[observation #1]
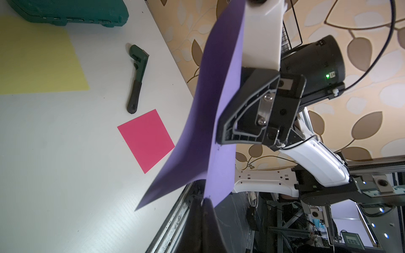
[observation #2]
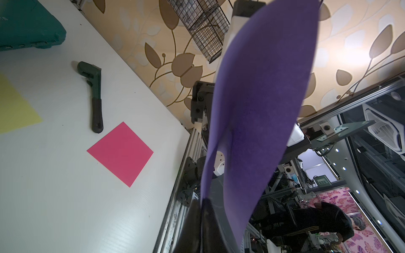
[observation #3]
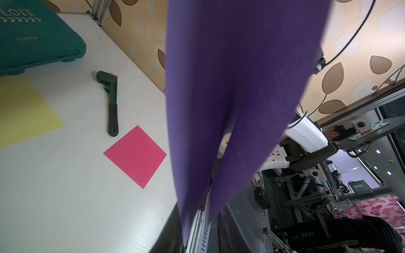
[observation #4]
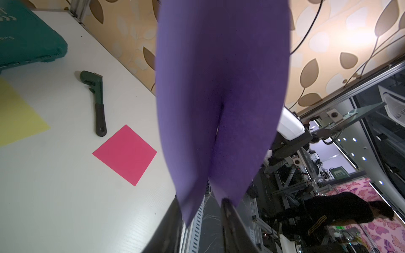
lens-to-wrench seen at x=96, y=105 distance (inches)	18
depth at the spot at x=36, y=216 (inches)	11
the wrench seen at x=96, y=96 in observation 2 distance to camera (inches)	17
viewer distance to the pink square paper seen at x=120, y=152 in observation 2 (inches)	17
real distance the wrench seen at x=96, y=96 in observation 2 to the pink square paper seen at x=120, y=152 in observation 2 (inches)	7
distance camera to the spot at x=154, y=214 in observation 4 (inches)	17
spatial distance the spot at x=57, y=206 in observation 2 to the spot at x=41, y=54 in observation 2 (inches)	14
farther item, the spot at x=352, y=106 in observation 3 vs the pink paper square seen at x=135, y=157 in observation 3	spot at x=352, y=106 in observation 3
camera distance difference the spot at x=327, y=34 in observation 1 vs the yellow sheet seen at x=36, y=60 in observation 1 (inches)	7
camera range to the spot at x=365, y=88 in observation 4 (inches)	23
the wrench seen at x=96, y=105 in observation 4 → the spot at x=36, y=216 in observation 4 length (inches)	11
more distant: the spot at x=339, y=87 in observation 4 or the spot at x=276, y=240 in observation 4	spot at x=276, y=240 in observation 4
